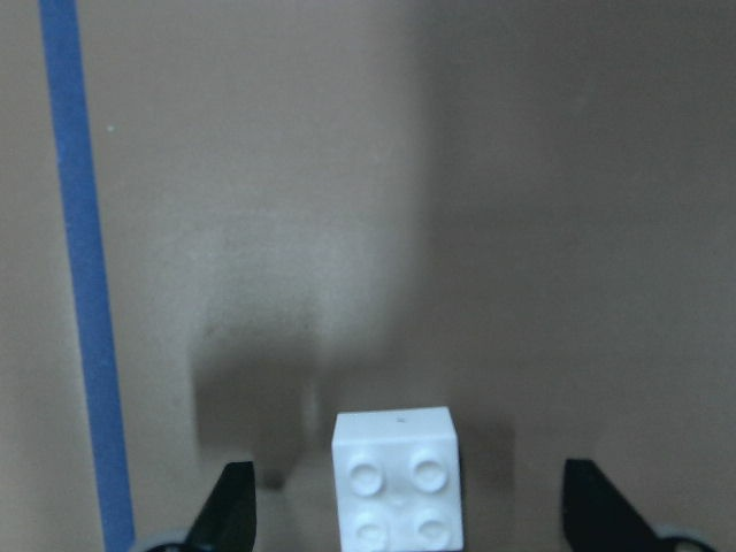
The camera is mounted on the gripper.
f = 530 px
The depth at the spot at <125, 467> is 165 mm.
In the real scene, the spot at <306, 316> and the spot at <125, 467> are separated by 74 mm, point to point.
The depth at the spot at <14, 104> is 150 mm.
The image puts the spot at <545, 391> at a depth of 158 mm.
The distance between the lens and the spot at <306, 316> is 156 mm.
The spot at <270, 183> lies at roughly 151 mm from the camera.
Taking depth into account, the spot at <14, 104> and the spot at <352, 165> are 97 mm apart.
